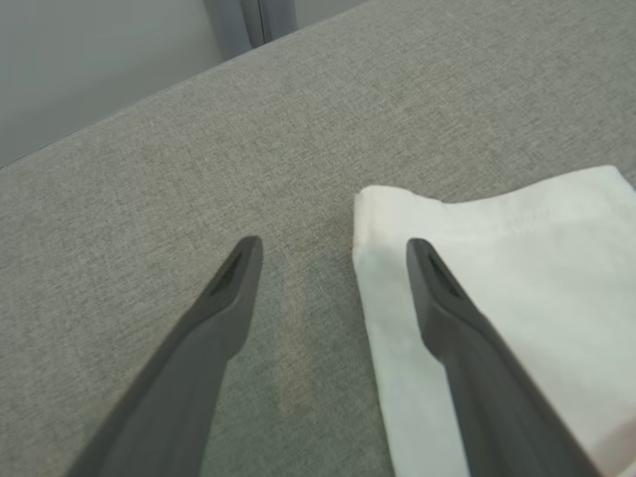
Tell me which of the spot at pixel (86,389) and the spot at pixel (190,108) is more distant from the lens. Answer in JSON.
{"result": "spot at pixel (190,108)"}
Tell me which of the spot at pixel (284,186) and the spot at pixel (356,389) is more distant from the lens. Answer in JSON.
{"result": "spot at pixel (284,186)"}
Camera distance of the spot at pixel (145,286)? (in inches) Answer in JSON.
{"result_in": 5.1}
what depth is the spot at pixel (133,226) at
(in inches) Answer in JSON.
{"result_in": 5.5}
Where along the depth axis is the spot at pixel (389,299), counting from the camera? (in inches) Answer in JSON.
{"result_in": 5.1}
